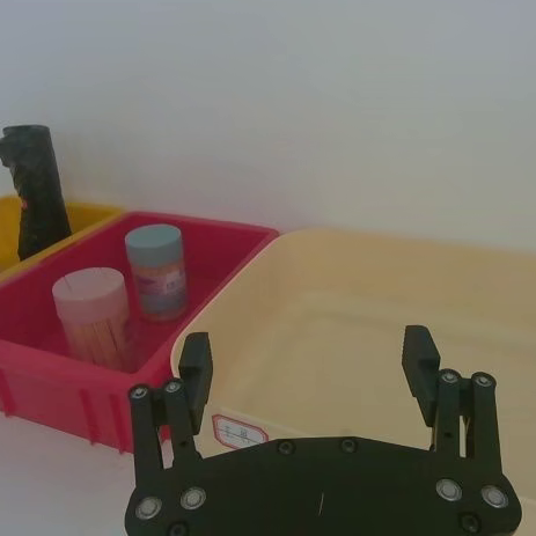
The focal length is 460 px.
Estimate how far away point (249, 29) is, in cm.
38.8
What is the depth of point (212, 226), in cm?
46.2
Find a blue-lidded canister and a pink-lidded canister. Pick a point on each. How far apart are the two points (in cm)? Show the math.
Blue-lidded canister: pixel (154, 249), depth: about 38.7 cm
Pink-lidded canister: pixel (90, 295), depth: about 31.4 cm
Gap across the image: about 4.0 cm
Depth gap = 38.7 - 31.4 = 7.3 cm
Distance = sqrt(gap across the image^2 + depth gap^2) = sqrt(4.0^2 + 7.3^2) = 8.3 cm
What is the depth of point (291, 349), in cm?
39.0
